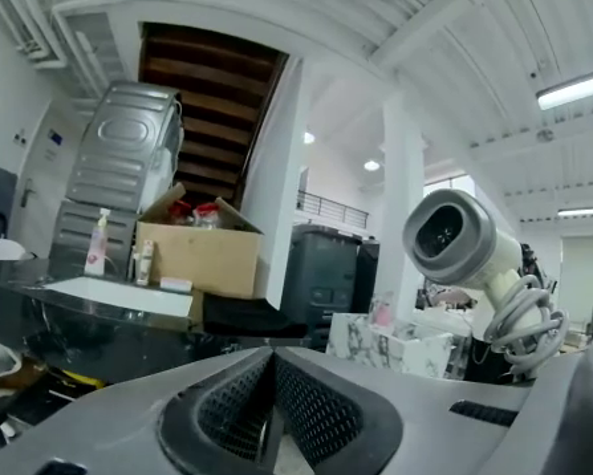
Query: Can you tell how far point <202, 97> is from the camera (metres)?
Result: About 1.63 m.
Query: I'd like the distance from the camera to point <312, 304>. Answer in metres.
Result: Close to 1.34 m.
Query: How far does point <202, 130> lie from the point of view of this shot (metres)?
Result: It's about 1.84 m away.
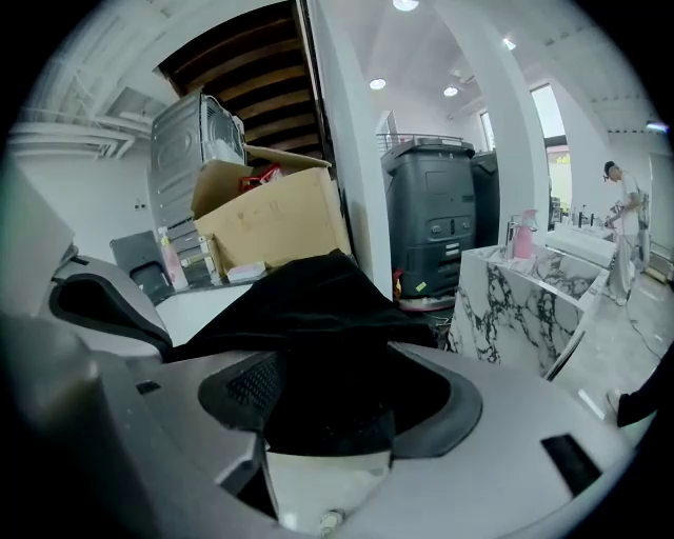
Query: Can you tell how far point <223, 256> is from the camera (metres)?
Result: About 0.53 m.
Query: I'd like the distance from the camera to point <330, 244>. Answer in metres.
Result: Close to 0.52 m.
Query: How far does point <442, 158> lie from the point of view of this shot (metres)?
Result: It's about 0.67 m away.
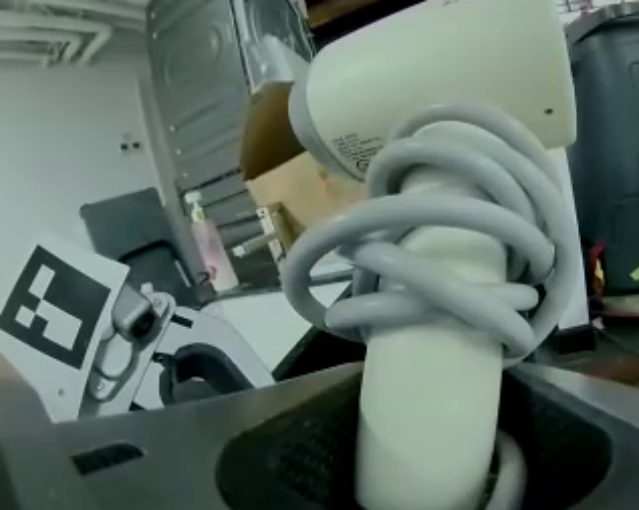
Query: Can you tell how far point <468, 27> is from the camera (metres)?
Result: About 0.08 m.
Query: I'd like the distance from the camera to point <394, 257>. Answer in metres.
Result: Close to 0.08 m.
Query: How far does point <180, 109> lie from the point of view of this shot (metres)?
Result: It's about 1.16 m away.
